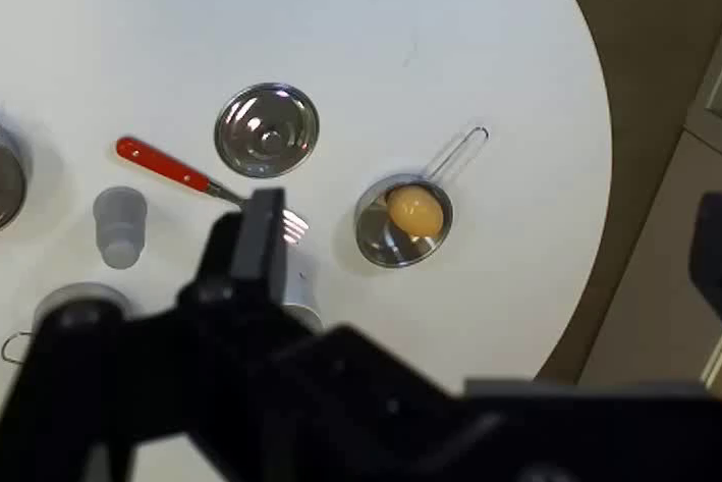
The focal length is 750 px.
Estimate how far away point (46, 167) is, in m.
0.623
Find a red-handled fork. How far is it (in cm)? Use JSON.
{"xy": [134, 151], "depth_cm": 62.9}
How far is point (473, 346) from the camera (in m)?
0.843
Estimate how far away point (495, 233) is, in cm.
77.6
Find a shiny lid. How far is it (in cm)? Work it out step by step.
Pixel: (266, 128)
Edges: (215, 130), (318, 130)
Apparent size = 318 − 215 = 103 px
Physical size ≈ 8.9 cm
Depth = focal length × physical size / apparent size = 750 × 8.9 / 103 = 64.8 cm
